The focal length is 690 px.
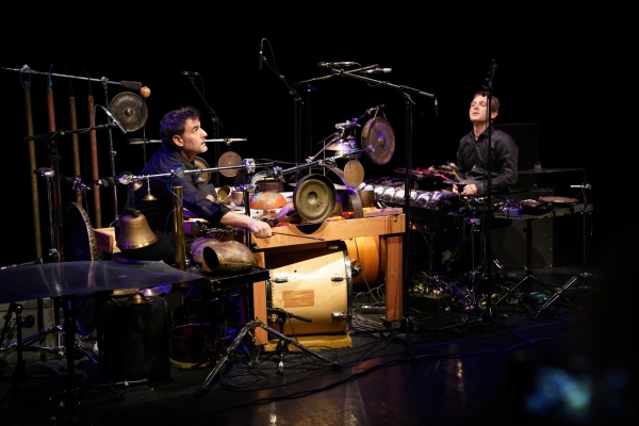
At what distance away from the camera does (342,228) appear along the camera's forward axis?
5371mm

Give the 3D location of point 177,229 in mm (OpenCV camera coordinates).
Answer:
(-938, 109, 4543)

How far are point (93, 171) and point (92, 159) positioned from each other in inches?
5.8

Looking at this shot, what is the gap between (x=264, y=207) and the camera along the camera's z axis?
537cm

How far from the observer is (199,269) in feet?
15.2

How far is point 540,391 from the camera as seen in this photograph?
1.45 m

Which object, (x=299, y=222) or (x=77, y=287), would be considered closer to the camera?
(x=77, y=287)

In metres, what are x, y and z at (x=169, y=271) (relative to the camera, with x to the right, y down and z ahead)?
(-0.82, 0.32, 3.75)

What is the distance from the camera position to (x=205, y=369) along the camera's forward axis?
16.1 ft

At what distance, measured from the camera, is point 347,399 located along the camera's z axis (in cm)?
430

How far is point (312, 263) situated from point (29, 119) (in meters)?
2.83

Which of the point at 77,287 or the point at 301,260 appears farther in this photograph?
the point at 301,260

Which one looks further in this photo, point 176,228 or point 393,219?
point 393,219

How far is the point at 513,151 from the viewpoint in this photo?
6.62m

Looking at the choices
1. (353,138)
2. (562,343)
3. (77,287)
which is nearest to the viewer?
(562,343)

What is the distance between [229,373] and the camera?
15.8 feet

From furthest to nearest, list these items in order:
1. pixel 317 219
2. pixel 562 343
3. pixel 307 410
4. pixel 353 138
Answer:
pixel 353 138
pixel 317 219
pixel 307 410
pixel 562 343

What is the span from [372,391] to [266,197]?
177 centimetres

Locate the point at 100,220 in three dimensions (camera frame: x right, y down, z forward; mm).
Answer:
(-2097, 77, 6594)

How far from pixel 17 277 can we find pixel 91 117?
10.1 ft

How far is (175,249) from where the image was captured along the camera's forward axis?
473cm

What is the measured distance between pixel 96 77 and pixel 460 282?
13.7ft

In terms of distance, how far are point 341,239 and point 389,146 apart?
102cm
